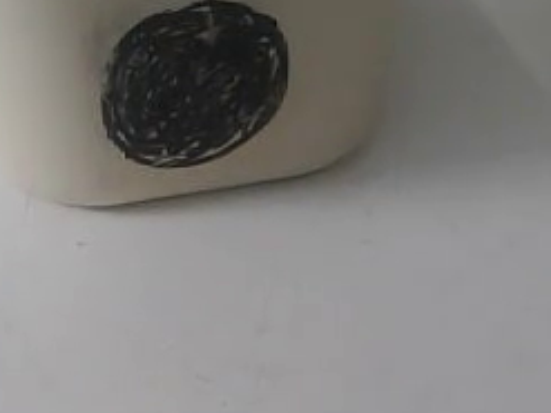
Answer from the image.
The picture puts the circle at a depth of 378 mm.
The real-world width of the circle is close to 67 mm.
